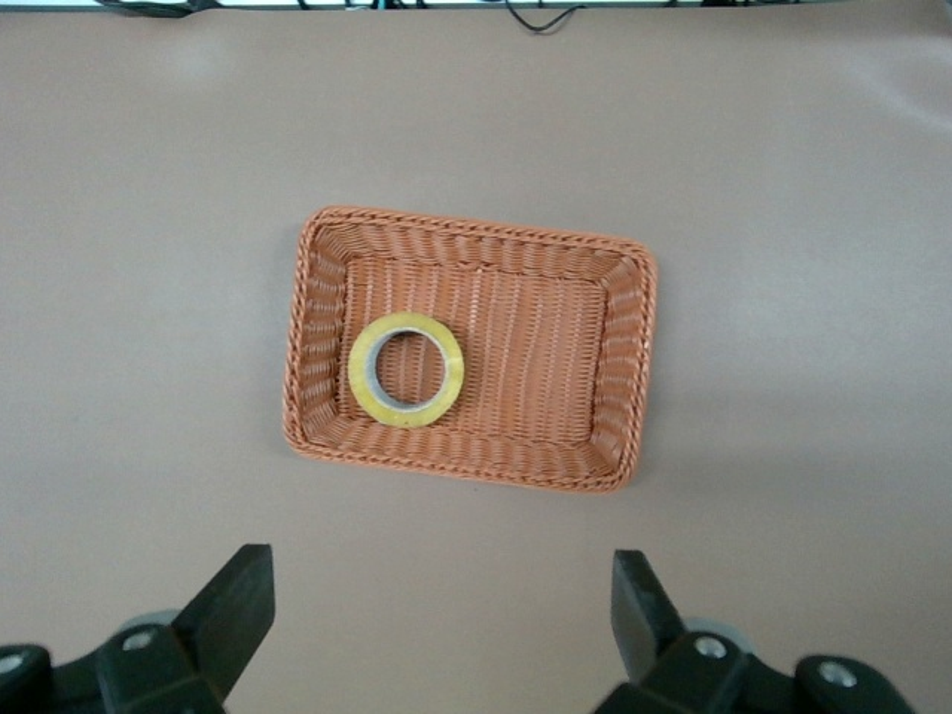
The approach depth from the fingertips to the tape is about 40 centimetres.
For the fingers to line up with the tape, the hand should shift 8 centimetres to the left.
